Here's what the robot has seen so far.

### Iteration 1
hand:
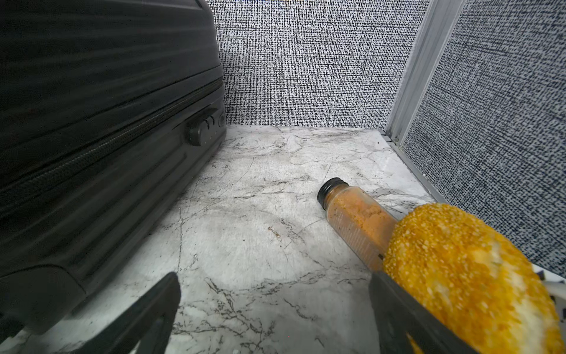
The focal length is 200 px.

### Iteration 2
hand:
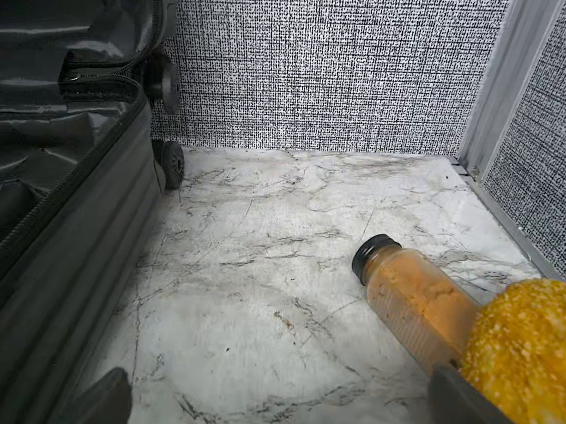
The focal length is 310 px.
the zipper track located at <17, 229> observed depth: 13.4 cm
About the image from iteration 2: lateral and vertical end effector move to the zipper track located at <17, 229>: left: 11.6 cm, then up: 2.1 cm
